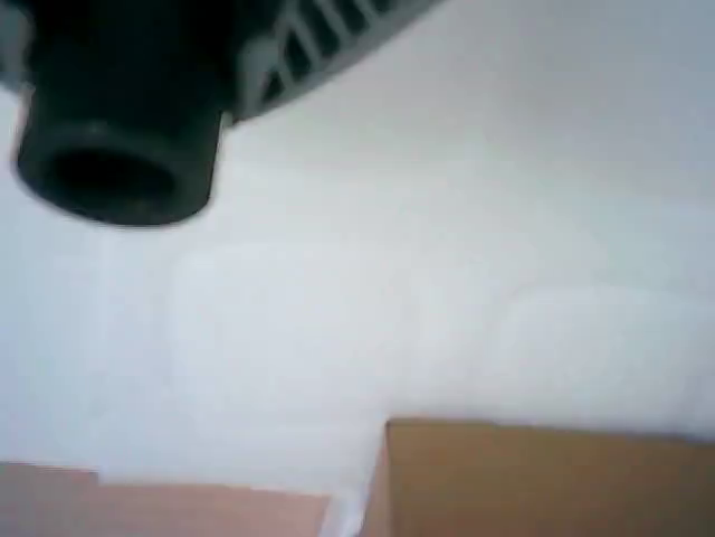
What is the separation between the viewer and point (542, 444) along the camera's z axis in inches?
6.97

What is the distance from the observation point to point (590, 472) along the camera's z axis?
0.171 m

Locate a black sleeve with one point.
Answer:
(117, 134)
